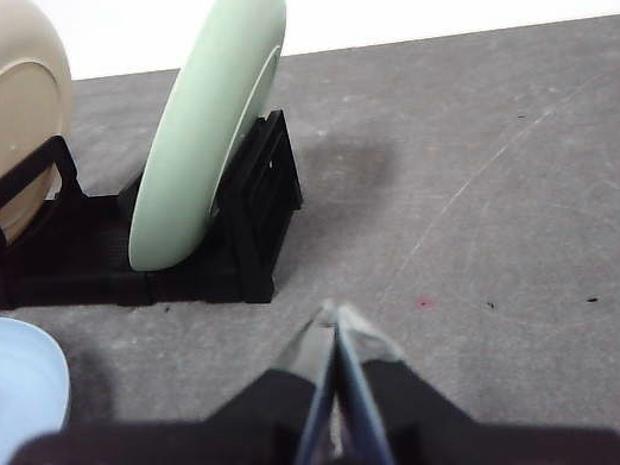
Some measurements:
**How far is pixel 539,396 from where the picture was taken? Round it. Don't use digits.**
ten inches

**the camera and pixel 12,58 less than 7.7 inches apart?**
no

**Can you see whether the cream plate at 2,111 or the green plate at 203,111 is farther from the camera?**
the cream plate

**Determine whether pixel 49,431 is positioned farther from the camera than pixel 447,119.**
no

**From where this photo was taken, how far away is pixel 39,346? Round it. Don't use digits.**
twelve inches

